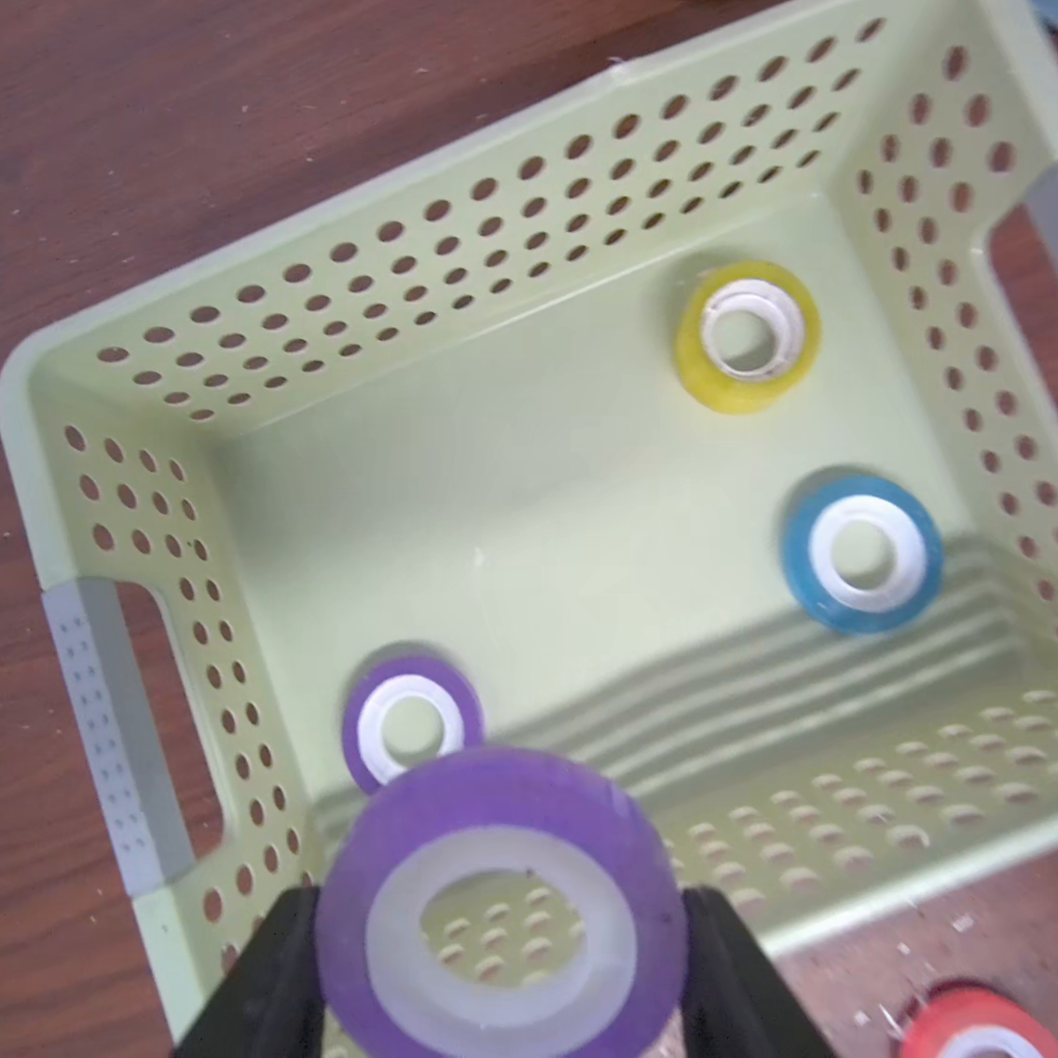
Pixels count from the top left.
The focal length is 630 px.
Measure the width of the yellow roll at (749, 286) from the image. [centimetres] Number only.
4.9
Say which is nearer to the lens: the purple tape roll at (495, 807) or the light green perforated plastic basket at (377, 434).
purple tape roll
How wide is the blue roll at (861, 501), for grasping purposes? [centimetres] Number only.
5.8
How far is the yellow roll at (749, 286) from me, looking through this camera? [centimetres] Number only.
23.8
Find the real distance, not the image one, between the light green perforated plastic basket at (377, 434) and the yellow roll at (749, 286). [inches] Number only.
6.1
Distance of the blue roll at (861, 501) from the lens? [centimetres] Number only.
23.6
